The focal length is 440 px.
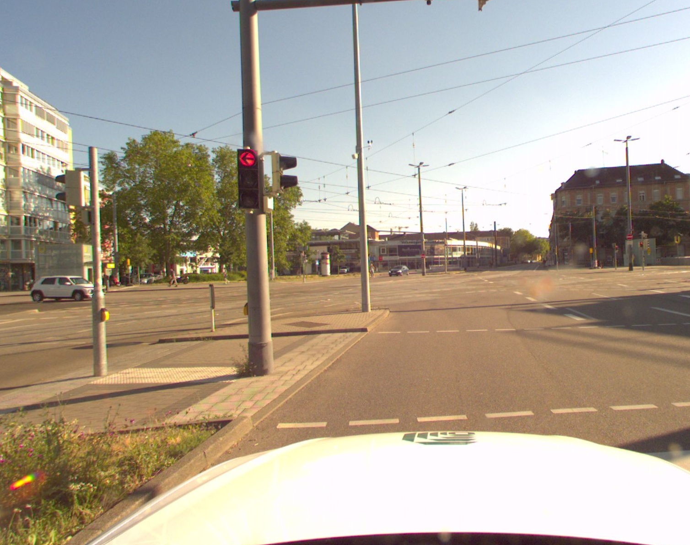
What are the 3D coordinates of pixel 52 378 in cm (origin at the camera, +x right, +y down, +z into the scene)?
(-442, 163, 807)

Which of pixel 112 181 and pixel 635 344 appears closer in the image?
pixel 635 344

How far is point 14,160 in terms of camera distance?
58.3 metres

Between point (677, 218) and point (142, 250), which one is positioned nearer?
point (142, 250)

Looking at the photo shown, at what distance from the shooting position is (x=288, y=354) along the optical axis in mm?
8214

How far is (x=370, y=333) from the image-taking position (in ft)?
33.1

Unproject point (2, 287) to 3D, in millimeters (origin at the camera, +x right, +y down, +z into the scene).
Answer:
(-36324, 1463, 57439)

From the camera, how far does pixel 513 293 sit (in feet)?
66.0

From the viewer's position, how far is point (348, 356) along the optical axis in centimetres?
774

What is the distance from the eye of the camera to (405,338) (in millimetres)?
9394

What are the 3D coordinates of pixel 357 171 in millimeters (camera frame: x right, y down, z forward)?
(521, -3091, 13929)

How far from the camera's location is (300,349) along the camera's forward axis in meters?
8.61

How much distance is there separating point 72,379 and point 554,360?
7.43 m

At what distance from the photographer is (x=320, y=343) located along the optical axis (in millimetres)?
9145

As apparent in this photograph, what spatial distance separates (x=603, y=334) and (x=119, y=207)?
202 ft

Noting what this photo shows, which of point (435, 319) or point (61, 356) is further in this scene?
point (435, 319)

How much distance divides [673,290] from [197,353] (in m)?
21.0

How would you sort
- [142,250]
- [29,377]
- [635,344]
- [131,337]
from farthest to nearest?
[142,250]
[131,337]
[29,377]
[635,344]

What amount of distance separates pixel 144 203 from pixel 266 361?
2417 inches

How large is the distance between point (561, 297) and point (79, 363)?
1641cm

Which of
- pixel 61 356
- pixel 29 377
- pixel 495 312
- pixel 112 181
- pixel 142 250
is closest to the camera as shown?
pixel 29 377

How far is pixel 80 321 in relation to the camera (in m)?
17.4

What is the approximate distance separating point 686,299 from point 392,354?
47.6ft
